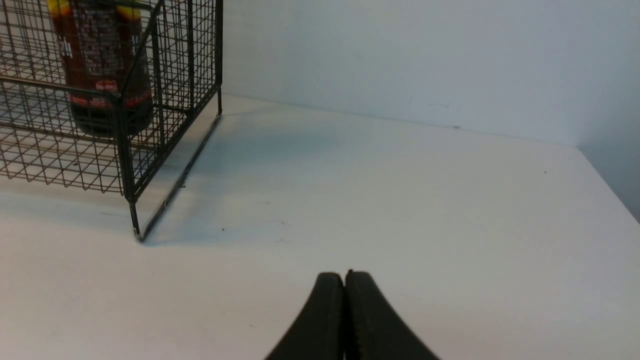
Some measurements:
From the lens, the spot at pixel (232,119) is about 55.0 cm away.
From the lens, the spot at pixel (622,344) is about 33.5 cm away.
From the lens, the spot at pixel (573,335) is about 33.8 cm away.
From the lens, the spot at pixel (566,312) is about 35.6 cm away.
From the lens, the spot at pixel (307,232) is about 39.5 cm away.
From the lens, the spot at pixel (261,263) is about 35.9 cm away.
